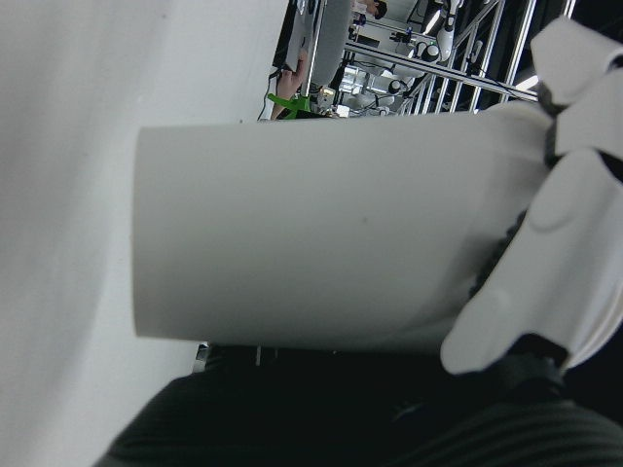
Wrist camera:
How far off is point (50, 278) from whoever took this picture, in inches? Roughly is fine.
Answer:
7 inches
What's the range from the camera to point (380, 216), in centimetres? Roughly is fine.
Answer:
11 centimetres
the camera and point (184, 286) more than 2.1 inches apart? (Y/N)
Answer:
Y
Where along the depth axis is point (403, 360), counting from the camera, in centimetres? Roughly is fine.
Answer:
12 centimetres
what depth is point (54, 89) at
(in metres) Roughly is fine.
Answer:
0.15 metres
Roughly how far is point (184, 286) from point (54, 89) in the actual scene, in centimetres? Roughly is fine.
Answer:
9 centimetres
